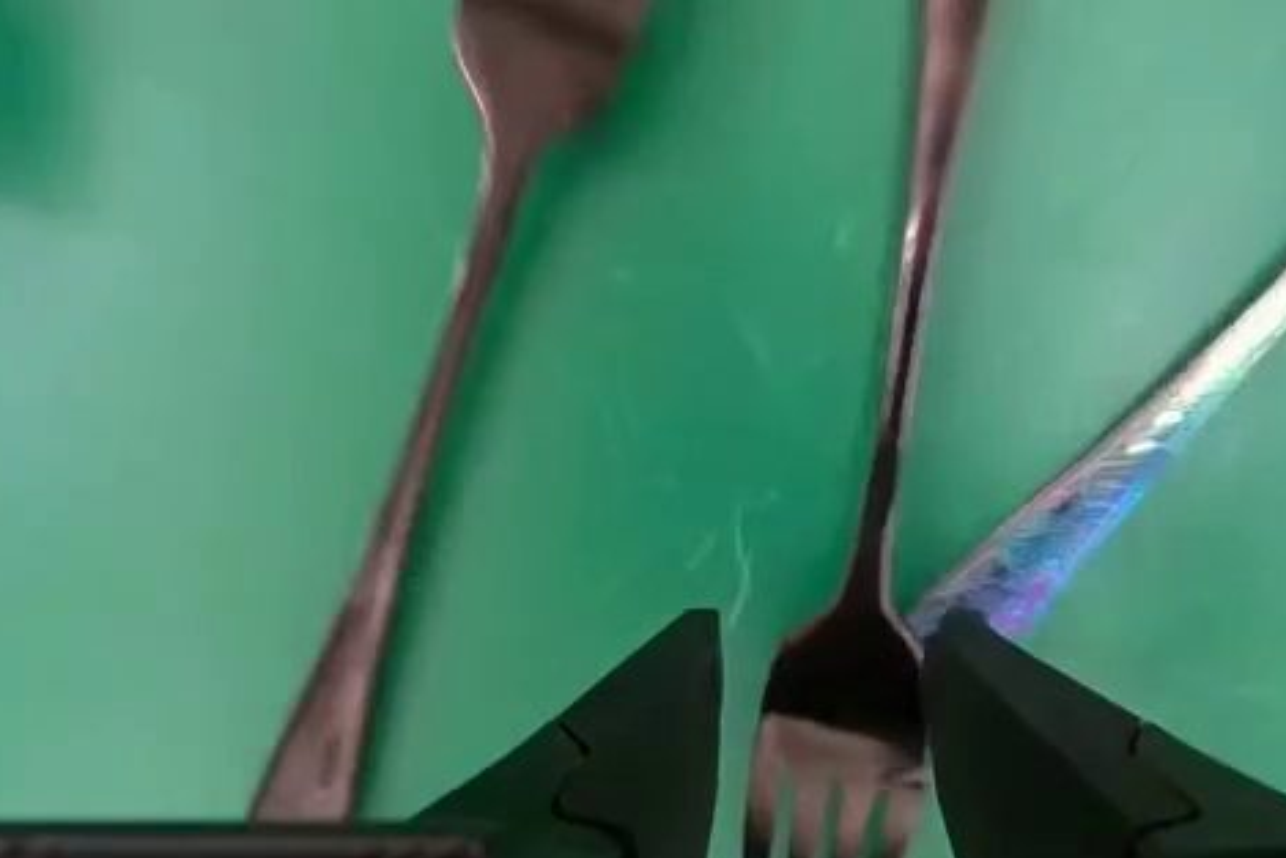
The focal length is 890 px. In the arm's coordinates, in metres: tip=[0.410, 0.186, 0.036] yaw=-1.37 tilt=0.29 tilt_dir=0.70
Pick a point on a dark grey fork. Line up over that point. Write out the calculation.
Dark grey fork: pixel (851, 700)
Spot straight below the gripper: (835, 592)
Gap right in the image ≈ 0.003 m
Gap up in the image ≈ -0.017 m
Image right, in the arm's axes = (cos(yaw), sin(yaw)) = (cos(-1.37), sin(-1.37)) = (0.199, -0.980)
Image up, in the arm's axes = (-sin(yaw), cos(yaw)) = (0.980, 0.199)
Move = gap right × image right + gap up × image up = 0.003 × (0.199, -0.980) + (-0.017) × (0.980, 0.199) = (-0.016, -0.006) m
Goal = tip + move = (0.410, 0.186) + (-0.016, -0.006) = (0.394, 0.180) m
Length of the move = √((-0.016)² + (-0.006)²) = 0.017 m
Lined up before the move (within 0.02 m)? 0.017 < 0.02, so yes
